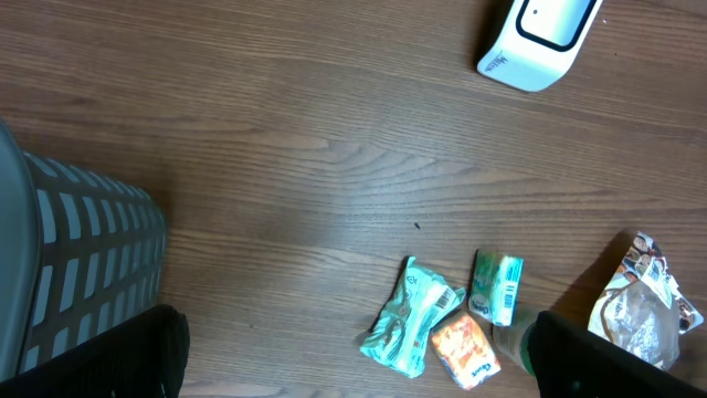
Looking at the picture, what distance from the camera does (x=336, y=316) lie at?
412 millimetres

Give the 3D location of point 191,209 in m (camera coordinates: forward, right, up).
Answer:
(0.392, -0.179, -0.010)

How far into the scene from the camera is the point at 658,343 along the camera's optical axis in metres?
0.404

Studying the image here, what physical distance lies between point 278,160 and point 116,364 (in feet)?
1.128

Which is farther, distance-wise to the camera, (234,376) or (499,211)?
(499,211)

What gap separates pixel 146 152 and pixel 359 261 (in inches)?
10.36

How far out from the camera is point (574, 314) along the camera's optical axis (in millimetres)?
453

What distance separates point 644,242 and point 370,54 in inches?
15.78

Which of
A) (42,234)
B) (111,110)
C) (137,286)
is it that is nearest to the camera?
(42,234)

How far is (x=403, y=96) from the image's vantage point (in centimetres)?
42.5

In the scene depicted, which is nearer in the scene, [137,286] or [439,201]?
[137,286]

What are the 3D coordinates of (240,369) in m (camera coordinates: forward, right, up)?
(0.397, -0.128, -0.189)

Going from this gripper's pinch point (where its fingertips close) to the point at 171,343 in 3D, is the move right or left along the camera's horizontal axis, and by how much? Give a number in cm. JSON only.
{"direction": "left", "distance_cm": 4.7}

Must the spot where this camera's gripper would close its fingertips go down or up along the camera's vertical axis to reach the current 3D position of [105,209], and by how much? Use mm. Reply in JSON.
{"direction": "up", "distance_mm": 28}

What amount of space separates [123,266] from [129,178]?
0.556 ft

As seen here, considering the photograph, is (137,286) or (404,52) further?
(404,52)

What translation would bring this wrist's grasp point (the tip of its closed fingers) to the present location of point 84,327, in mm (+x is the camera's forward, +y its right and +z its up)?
(106, -153, -39)

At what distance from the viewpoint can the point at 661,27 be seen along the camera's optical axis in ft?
1.551

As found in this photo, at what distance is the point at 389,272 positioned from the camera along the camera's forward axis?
0.420 meters

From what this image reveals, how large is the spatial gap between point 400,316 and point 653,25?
19.84 inches

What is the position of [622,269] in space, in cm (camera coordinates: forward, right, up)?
(41.9, 31.5, -8.1)

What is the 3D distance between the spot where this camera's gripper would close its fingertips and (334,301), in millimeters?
328

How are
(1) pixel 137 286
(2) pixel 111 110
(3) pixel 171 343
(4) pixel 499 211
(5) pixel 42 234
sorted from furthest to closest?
(4) pixel 499 211
(2) pixel 111 110
(1) pixel 137 286
(5) pixel 42 234
(3) pixel 171 343

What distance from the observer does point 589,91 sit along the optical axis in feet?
1.501

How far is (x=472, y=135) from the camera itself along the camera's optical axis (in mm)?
436

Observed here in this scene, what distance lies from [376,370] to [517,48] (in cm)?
39.3

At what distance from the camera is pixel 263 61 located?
404 millimetres
